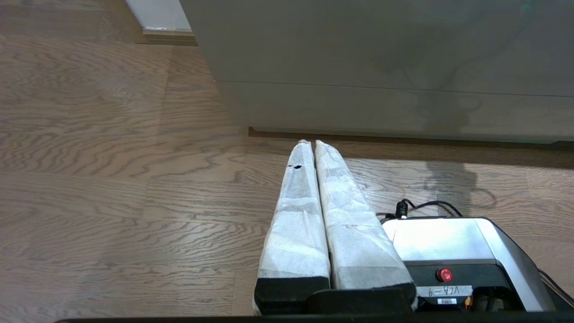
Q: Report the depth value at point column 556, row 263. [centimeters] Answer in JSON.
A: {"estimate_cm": 87.2}
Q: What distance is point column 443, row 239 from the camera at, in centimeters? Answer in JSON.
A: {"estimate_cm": 64.6}
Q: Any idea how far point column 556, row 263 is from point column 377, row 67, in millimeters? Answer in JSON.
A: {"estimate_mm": 846}
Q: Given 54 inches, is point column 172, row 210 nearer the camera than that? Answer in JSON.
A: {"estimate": true}
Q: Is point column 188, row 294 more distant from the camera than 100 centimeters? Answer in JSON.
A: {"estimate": false}
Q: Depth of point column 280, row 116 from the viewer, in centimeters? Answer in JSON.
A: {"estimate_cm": 81.2}
